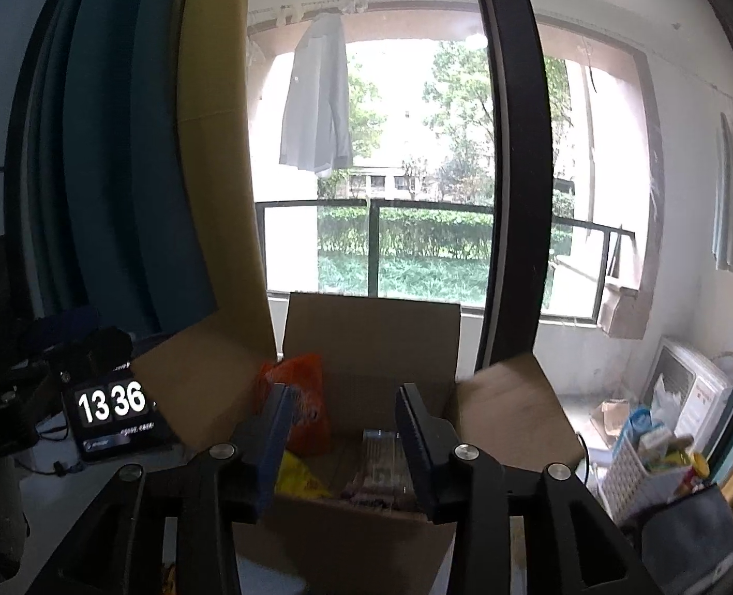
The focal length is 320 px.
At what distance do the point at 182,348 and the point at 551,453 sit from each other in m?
0.415

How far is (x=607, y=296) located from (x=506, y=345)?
5.949ft

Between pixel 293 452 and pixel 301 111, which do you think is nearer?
pixel 293 452

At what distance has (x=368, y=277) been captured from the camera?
194.7 cm

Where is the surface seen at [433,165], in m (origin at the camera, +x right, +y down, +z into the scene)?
(0.393, -0.754, 1.697)

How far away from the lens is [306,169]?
1.155 m

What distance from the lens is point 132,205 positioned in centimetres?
36.0

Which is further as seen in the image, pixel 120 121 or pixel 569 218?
pixel 569 218

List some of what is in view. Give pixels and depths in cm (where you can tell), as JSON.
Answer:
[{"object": "clock display", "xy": [113, 414], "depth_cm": 35.9}, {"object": "white table", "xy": [63, 492]}, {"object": "white basket", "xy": [638, 466]}]

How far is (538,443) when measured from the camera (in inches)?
9.58

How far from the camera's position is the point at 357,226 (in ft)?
6.147

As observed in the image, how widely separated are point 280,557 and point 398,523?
0.419ft

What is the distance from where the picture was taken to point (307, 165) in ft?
3.775

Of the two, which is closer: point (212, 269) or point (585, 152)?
point (212, 269)

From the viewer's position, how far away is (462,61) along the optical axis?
1.438 meters

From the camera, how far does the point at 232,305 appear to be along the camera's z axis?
435 millimetres

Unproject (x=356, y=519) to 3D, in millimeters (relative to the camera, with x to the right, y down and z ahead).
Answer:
(-5, 183, 218)

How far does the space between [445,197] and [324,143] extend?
911 mm
